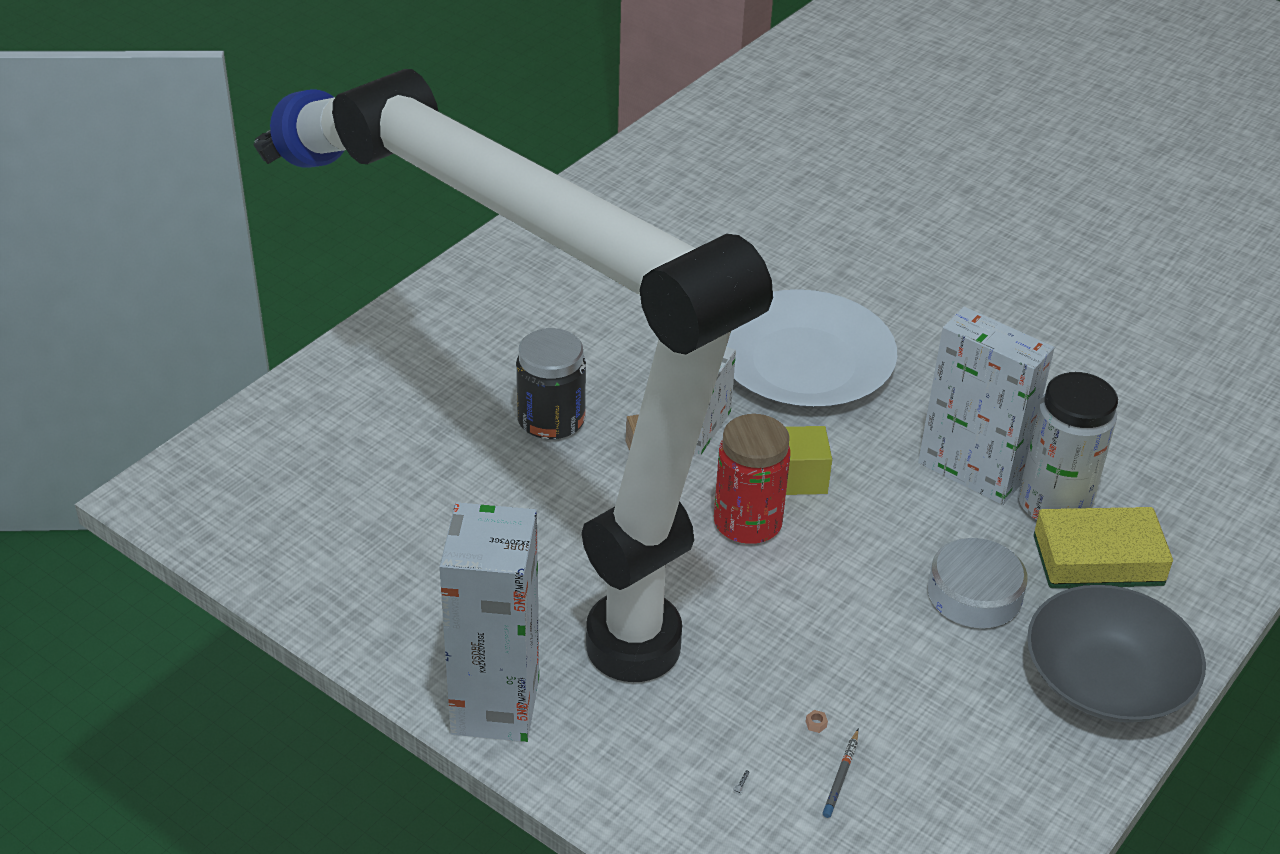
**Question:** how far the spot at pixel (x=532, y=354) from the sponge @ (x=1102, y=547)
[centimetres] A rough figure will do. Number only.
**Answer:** 55

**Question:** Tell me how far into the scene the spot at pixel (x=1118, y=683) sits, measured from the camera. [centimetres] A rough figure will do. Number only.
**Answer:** 155

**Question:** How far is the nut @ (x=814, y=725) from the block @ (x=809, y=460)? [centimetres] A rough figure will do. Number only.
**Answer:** 28

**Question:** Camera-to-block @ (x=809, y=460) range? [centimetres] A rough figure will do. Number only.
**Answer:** 169

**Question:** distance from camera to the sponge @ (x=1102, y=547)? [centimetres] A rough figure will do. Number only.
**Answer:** 163

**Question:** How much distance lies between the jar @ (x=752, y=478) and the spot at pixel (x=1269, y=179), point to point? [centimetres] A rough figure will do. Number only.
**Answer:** 90

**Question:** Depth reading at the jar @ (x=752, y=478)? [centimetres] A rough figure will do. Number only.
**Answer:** 161

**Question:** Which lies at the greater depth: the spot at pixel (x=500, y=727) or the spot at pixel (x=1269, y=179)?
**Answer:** spot at pixel (x=1269, y=179)

